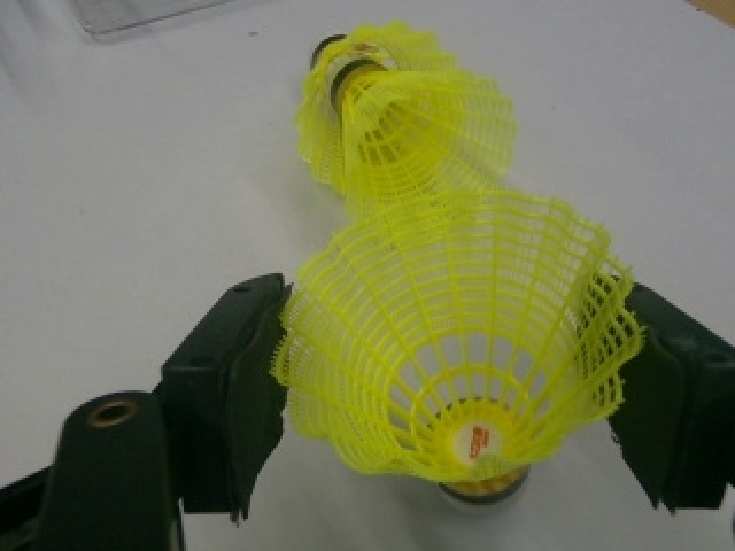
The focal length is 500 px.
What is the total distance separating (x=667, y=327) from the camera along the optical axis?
0.07 meters

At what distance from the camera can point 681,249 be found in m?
0.19

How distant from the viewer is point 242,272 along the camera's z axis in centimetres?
17.9

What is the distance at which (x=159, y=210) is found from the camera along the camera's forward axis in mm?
193

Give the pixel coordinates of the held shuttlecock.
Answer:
(458, 334)

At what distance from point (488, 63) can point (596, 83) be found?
0.06 metres

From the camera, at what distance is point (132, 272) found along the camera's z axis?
177 millimetres

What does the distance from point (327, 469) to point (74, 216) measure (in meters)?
0.13

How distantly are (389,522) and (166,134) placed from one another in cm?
17.6

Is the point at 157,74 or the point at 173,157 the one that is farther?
the point at 157,74

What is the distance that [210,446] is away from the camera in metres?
0.07

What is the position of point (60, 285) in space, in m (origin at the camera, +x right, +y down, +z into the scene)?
(-0.103, 0.004, 0.173)

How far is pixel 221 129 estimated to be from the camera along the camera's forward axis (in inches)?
8.61

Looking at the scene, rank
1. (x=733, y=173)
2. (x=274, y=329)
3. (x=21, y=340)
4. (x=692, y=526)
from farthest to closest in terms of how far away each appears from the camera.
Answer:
(x=733, y=173) > (x=21, y=340) > (x=692, y=526) > (x=274, y=329)

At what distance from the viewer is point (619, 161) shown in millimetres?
218

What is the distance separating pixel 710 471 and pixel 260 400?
6.8 centimetres

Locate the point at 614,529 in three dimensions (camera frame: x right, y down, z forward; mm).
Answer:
(69, 71, 135)

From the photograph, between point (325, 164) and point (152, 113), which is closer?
point (325, 164)
